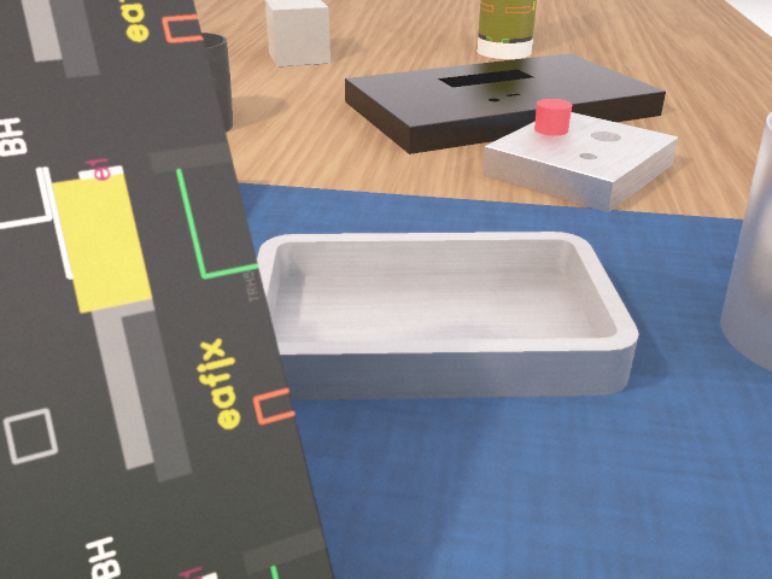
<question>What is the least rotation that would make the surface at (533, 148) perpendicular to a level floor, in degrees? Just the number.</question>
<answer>90</answer>
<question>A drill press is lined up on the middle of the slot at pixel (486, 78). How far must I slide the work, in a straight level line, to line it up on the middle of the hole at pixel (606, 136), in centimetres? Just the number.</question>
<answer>15</answer>
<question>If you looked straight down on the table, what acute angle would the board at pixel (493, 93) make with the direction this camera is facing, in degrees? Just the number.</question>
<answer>67</answer>
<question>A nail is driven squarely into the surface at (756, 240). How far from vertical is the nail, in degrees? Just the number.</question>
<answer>87</answer>
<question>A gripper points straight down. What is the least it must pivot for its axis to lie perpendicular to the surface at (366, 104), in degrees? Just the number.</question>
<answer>89</answer>
